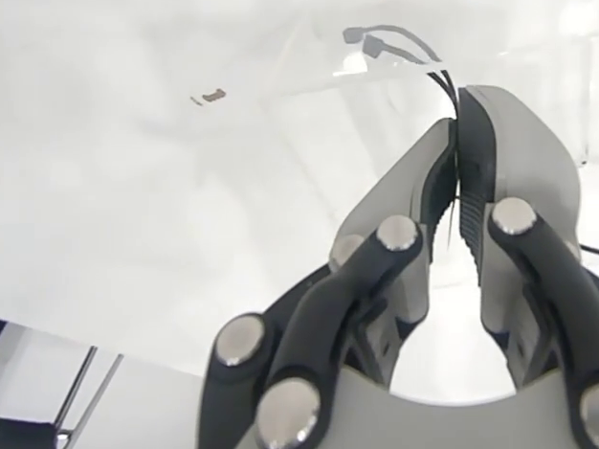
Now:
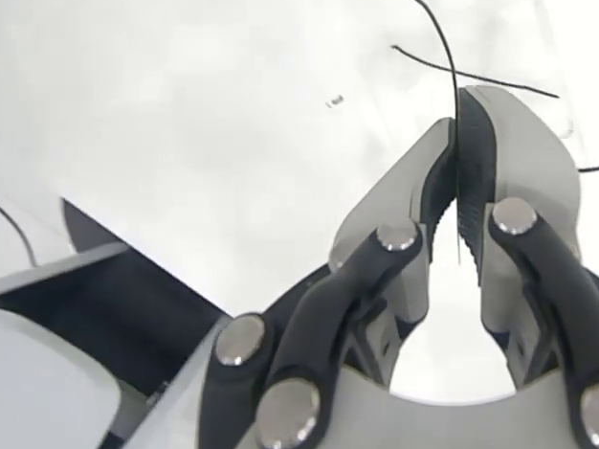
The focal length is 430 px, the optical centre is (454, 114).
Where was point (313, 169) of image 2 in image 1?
[182, 188]
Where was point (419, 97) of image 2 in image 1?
[371, 104]
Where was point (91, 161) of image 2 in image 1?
out of view
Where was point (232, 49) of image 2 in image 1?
out of view
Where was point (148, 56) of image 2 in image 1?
out of view
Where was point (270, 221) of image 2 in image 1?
[109, 247]
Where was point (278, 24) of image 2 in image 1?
out of view
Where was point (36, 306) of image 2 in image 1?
out of view
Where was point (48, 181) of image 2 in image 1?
out of view
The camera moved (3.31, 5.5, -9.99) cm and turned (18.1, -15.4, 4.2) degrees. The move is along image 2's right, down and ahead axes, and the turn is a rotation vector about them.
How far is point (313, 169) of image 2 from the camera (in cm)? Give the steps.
Same point in image 1: (182, 188)
Lens distortion: small
Corrected for the turn = (182, 188) rotated by (-18.1, 15.4, -4.2) degrees = (314, 338)
Parallax in y = 338 - 169 = 169 px
Pixels from centre = 338 - 114 = 224 px
Depth = (focal length * move down - pixels from centre * move ahead) / parallax = (430 * 5.5 - 224 * (-9.99)) / 169 = (2365 - (-2237.76)) / 169 = 4602.76 / 169 = 27.2 cm
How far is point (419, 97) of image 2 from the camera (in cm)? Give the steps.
Same point in image 1: (371, 104)
Lens distortion: small
Corrected for the turn = (371, 104) rotated by (-18.1, 15.4, -4.2) degrees = (492, 245)
Parallax in y = 245 - 97 = 148 px
Pixels from centre = 245 - 114 = 131 px
Depth = (focal length * move down - pixels from centre * move ahead) / parallax = (430 * 5.5 - 131 * (-9.99)) / 148 = (2365 - (-1308.69)) / 148 = 3673.69 / 148 = 24.8 cm
